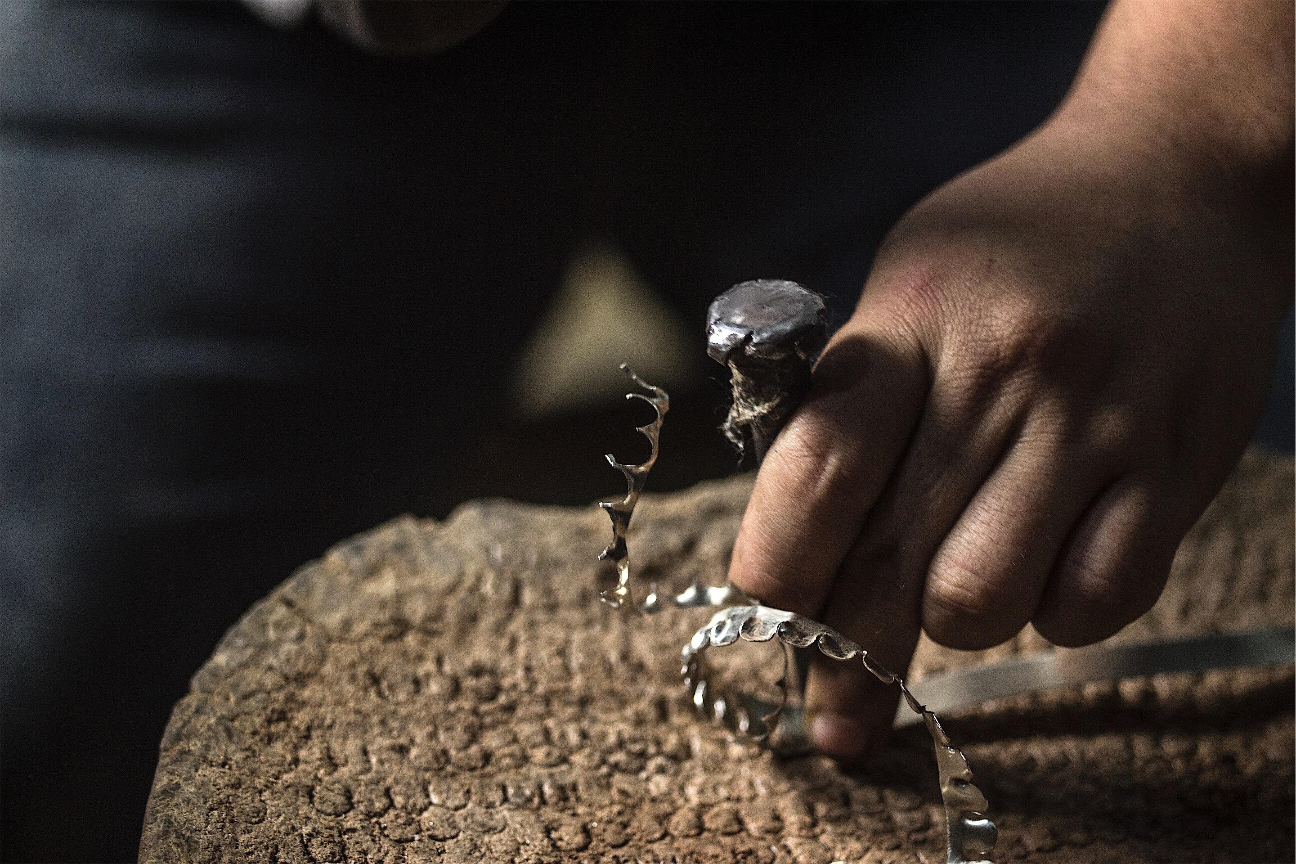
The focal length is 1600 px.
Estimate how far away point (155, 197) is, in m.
0.465
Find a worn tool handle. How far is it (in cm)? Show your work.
Position in the image: (765, 369)
Opposite edges: (761, 279), (792, 688)
Size in the image = √((792 − 761)² + (688 − 279)²) = 410 px
Actual size ≈ 7.8 cm
Depth = focal length × actual size ÷ size in the image = 1600 × 7.8 ÷ 410 = 30.4 cm
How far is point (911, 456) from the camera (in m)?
0.329
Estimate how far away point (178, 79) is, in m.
0.479
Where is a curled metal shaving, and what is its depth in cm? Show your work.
Position in the image: (627, 511)
Opposite edges: (622, 363), (664, 607)
Size in the image = √((664 − 622)² + (607 − 363)²) = 248 px
Actual size ≈ 5.3 cm
Depth = focal length × actual size ÷ size in the image = 1600 × 5.3 ÷ 248 = 34.2 cm
